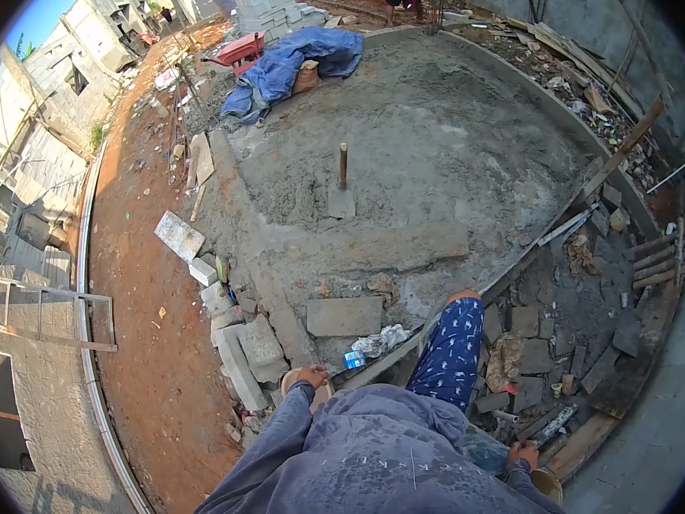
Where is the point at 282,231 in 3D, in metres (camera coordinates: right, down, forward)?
(-0.367, -0.158, 1.600)

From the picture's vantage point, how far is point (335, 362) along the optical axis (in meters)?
1.349

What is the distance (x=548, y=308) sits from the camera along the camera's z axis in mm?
1276

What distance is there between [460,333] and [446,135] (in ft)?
5.900

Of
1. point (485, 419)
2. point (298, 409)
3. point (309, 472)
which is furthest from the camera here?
point (485, 419)

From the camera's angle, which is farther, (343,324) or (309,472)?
(343,324)

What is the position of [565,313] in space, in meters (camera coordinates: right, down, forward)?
(1.433, 0.347, 1.206)

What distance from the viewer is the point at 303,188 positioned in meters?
1.611

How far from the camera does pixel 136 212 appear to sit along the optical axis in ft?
7.742

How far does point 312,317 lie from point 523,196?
1668 mm

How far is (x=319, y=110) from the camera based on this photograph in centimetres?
209.3

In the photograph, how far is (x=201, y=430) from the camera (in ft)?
4.666

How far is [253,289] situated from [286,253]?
358 mm

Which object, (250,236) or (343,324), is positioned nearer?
(343,324)

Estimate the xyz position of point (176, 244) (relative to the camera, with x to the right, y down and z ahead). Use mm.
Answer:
(-1438, -121, 1952)

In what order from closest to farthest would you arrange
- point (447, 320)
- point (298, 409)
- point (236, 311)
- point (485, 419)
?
point (298, 409), point (447, 320), point (485, 419), point (236, 311)

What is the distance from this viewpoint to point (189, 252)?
1.855 metres

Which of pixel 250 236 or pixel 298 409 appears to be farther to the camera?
pixel 250 236

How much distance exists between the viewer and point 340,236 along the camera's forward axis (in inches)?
58.98

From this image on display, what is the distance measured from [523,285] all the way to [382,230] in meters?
0.951

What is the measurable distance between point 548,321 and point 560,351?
219 mm

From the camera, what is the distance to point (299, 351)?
135.3cm

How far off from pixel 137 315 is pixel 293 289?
1743 mm
